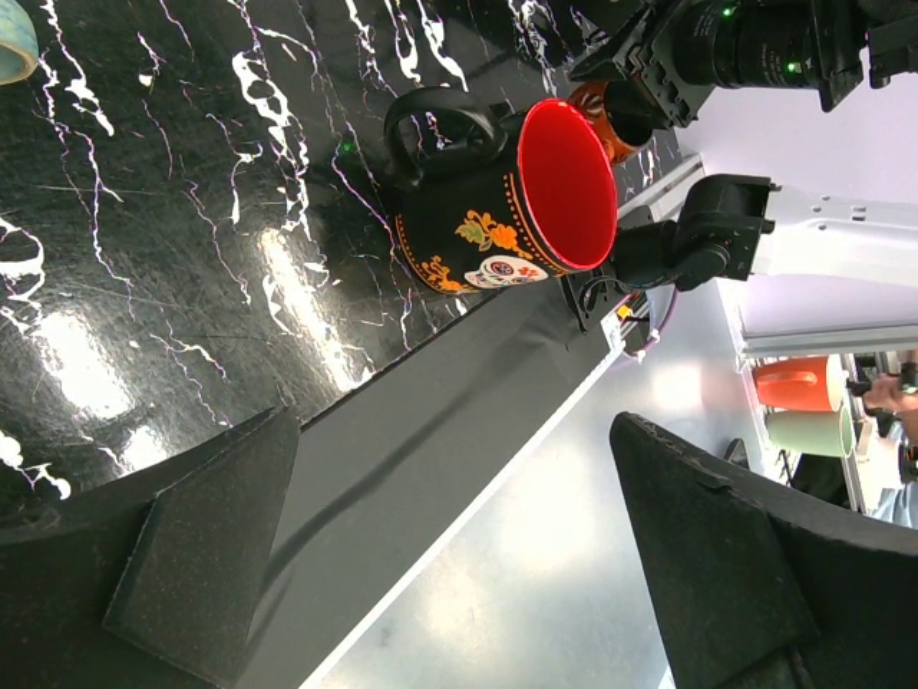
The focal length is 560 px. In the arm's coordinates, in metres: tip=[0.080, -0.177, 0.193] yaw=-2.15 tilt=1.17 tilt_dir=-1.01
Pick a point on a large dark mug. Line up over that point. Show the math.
Large dark mug: pixel (511, 207)
Going straight down, the gripper lands at: (196, 417)
Error right in the image ≈ 0.124 m
Error up in the image ≈ 0.118 m
Image right, in the arm's axes = (cos(yaw), sin(yaw)) = (cos(-2.15), sin(-2.15)) = (-0.547, -0.837)
Image up, in the arm's axes = (-sin(yaw), cos(yaw)) = (0.837, -0.547)
Move = error right × image right + error up × image up = 0.124 × (-0.547, -0.837) + 0.118 × (0.837, -0.547) = (0.031, -0.168) m
New position = tip + move = (0.080, -0.177) + (0.031, -0.168) = (0.111, -0.345) m
Distance to move = √(0.031² + (-0.168)²) = 0.171 m
Lined up before moving (within 0.02 m)? 0.171 ≥ 0.02, so no
